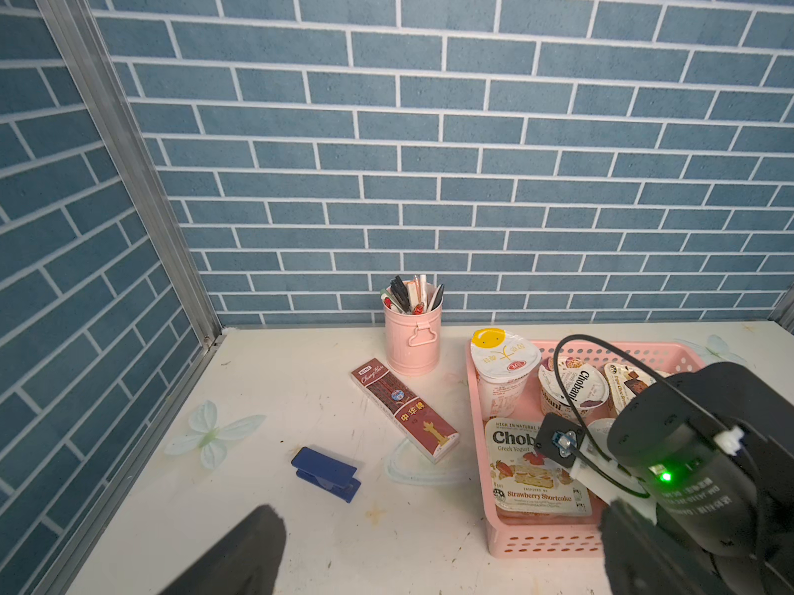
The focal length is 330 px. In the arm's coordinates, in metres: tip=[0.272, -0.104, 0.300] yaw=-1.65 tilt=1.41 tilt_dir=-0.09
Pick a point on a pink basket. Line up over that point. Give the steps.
Pink basket: at (518, 538)
Spot straight below the gripper: below the image
Gap right in the image ≈ 0.092 m
Gap up in the image ≈ 0.092 m
Image right, in the arm's axes = (cos(yaw), sin(yaw)) = (cos(-1.65), sin(-1.65)) = (-0.079, -0.997)
Image up, in the arm's axes = (-sin(yaw), cos(yaw)) = (0.997, -0.079)
Move = gap right × image right + gap up × image up = 0.092 × (-0.079, -0.997) + 0.092 × (0.997, -0.079) = (0.084, -0.099) m
New position = tip + move = (0.272, -0.104) + (0.084, -0.099) = (0.356, -0.203) m
Distance to move = √(0.084² + (-0.099)²) = 0.130 m
Already lined up (within 0.02 m)? 0.130 ≥ 0.02, so no
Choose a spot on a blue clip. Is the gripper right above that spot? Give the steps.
Blue clip: at (323, 471)
Spot straight below the gripper: below the image
Gap right in the image ≈ -0.116 m
Gap up in the image ≈ 0.168 m
Image right, in the arm's axes = (cos(yaw), sin(yaw)) = (cos(-1.65), sin(-1.65)) = (-0.079, -0.997)
Image up, in the arm's axes = (-sin(yaw), cos(yaw)) = (0.997, -0.079)
Move = gap right × image right + gap up × image up = -0.116 × (-0.079, -0.997) + 0.168 × (0.997, -0.079) = (0.177, 0.102) m
New position = tip + move = (0.272, -0.104) + (0.177, 0.102) = (0.449, -0.002) m
Distance to move = √(0.177² + 0.102²) = 0.204 m
Lined up (within 0.02 m)? 0.204 ≥ 0.02, so no
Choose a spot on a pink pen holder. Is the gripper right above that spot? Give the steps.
Pink pen holder: at (412, 332)
Spot straight below the gripper: below the image
Gap right in the image ≈ -0.024 m
Gap up in the image ≈ 0.346 m
Image right, in the arm's axes = (cos(yaw), sin(yaw)) = (cos(-1.65), sin(-1.65)) = (-0.079, -0.997)
Image up, in the arm's axes = (-sin(yaw), cos(yaw)) = (0.997, -0.079)
Move = gap right × image right + gap up × image up = -0.024 × (-0.079, -0.997) + 0.346 × (0.997, -0.079) = (0.347, -0.003) m
New position = tip + move = (0.272, -0.104) + (0.347, -0.003) = (0.619, -0.107) m
Distance to move = √(0.347² + (-0.003)²) = 0.347 m
Lined up (within 0.02 m)? 0.347 ≥ 0.02, so no
